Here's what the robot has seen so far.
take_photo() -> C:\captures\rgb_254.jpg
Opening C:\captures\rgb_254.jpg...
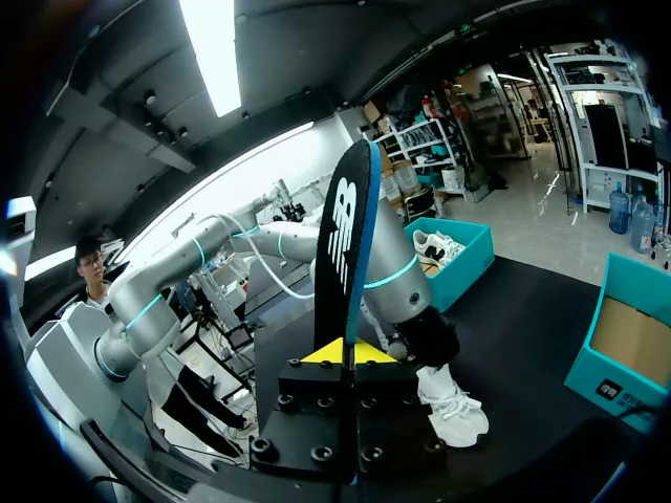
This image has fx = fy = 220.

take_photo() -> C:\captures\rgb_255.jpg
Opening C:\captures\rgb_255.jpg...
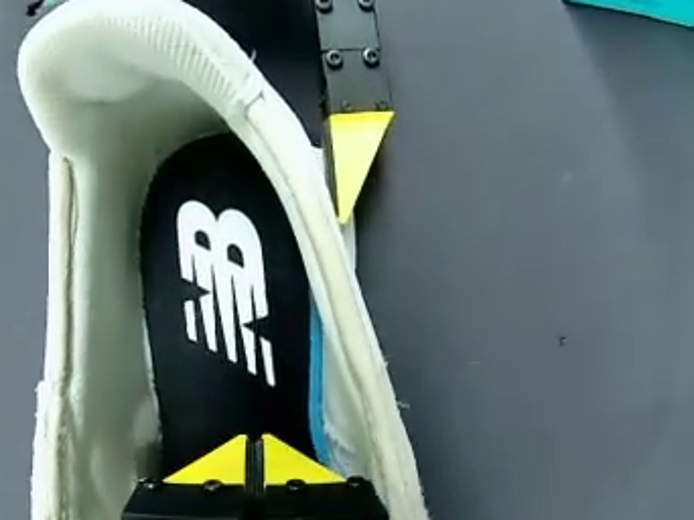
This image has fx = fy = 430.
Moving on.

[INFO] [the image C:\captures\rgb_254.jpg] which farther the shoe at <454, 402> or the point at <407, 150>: The point at <407, 150>
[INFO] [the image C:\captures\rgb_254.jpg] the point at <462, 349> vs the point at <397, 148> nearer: The point at <462, 349>
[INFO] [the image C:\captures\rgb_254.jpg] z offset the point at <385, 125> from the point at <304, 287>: 2.72 m
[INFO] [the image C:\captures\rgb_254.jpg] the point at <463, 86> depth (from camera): 3.51 m
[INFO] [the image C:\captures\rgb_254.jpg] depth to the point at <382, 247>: 0.30 m
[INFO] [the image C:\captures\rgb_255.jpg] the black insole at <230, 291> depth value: 0.13 m
